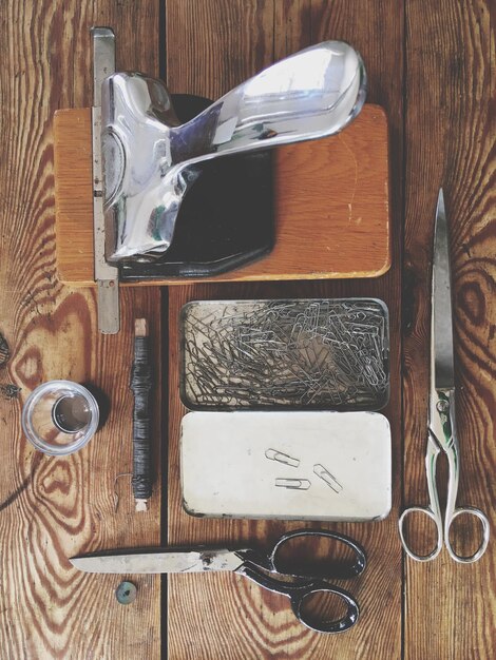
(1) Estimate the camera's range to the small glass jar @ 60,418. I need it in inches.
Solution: 31.6 inches
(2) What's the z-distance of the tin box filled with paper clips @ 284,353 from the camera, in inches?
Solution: 31.0 inches
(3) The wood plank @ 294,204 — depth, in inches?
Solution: 28.7 inches
